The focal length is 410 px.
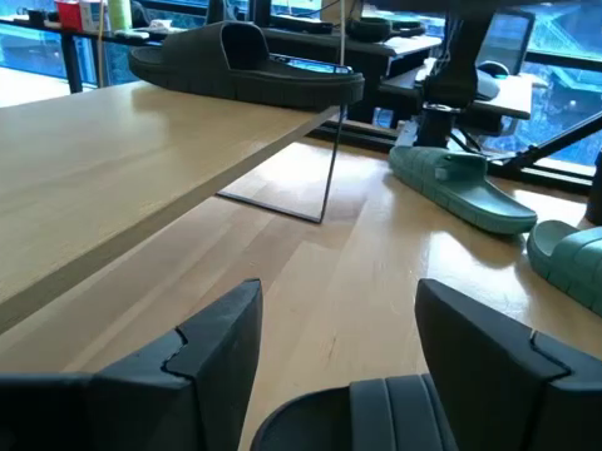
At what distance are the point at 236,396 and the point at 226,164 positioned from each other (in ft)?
0.607

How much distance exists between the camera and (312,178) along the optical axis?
622mm

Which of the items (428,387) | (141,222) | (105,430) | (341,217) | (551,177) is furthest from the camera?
(551,177)

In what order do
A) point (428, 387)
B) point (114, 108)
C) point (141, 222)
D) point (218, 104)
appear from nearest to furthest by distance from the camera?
point (141, 222) < point (428, 387) < point (114, 108) < point (218, 104)

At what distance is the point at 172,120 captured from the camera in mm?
305

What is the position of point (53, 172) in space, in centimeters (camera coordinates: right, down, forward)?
(-12.9, -2.8, 21.1)

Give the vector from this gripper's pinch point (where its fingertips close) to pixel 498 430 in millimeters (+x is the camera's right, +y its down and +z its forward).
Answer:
(23, 15, -41)

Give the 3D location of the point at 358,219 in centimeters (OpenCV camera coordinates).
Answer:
(7.3, -0.7, 52.1)

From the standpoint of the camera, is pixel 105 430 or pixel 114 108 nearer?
pixel 105 430

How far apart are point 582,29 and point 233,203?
2526mm

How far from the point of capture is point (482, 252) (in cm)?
48.2

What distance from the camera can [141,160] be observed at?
233mm

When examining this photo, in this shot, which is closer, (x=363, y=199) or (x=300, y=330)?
(x=300, y=330)

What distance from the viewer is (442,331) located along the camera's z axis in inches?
3.51

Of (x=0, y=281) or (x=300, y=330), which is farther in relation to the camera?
(x=300, y=330)

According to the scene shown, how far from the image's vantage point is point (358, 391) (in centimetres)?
24.5

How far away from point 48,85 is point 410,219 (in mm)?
4110

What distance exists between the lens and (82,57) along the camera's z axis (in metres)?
2.849

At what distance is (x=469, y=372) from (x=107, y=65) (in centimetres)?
324.6

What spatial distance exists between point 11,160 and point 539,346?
0.828 feet

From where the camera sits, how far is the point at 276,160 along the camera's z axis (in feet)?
2.199

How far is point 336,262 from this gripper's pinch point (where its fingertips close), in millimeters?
324

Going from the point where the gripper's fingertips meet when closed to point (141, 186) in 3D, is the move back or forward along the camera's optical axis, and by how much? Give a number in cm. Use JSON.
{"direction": "forward", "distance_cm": 9.7}

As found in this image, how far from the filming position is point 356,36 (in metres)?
1.039

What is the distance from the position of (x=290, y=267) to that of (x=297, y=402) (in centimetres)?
17.9

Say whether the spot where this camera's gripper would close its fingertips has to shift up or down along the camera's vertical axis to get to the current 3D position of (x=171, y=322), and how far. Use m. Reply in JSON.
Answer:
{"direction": "down", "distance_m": 0.059}

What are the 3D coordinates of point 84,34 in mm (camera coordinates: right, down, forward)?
(-1266, -1119, 2371)
